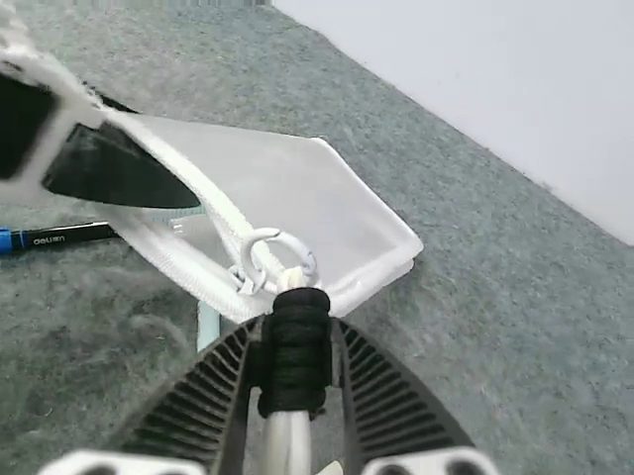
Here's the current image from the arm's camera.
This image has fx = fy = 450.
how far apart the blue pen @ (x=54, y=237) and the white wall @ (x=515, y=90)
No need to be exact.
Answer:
15 inches.
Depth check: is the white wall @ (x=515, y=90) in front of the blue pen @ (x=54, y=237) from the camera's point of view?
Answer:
No.
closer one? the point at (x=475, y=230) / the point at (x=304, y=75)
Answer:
The point at (x=475, y=230).
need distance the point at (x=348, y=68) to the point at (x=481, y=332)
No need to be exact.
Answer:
12 inches.
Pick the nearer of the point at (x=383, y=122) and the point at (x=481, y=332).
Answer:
The point at (x=481, y=332).
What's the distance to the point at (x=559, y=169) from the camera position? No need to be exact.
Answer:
17 inches.
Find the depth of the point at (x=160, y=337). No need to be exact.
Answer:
9 inches.
